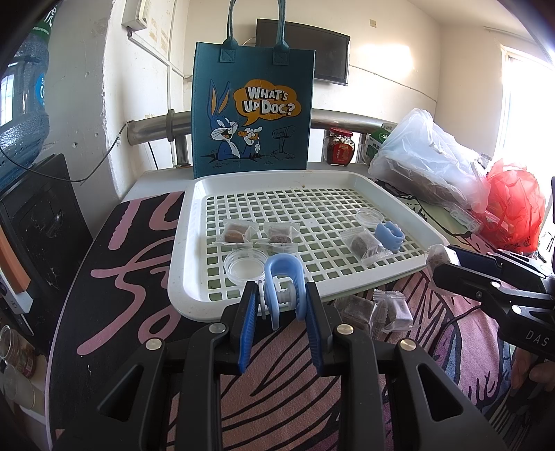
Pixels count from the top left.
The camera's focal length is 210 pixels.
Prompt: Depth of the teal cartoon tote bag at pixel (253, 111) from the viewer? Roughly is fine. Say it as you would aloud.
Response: thirty-nine centimetres

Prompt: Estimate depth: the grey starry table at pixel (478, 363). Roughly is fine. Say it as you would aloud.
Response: can't see any grey starry table

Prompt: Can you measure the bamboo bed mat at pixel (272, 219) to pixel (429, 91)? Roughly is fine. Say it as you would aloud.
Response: no bamboo bed mat in view

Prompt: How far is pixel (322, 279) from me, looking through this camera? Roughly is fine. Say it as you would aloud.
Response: nineteen centimetres

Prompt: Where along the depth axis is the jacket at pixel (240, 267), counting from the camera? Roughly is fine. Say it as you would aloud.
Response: not in frame

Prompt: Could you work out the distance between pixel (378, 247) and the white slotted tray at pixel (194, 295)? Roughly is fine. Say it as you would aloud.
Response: eighteen centimetres

